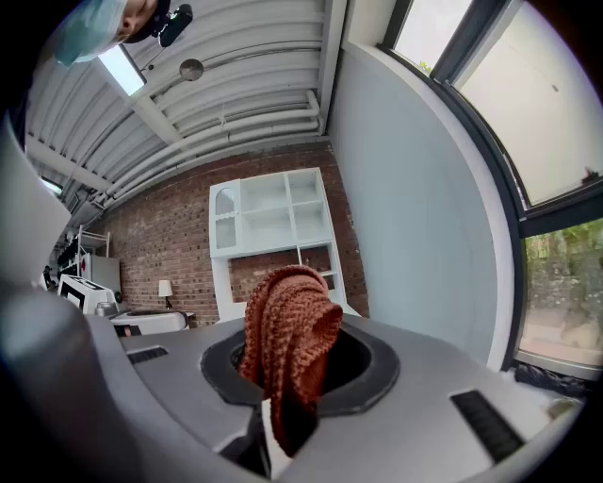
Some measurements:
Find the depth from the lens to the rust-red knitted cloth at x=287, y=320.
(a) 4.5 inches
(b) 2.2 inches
b
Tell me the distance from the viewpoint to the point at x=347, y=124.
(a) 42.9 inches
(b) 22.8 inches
a
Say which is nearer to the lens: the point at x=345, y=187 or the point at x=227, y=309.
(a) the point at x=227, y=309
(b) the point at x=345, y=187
a
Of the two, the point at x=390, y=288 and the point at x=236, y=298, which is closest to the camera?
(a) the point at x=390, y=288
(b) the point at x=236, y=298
a
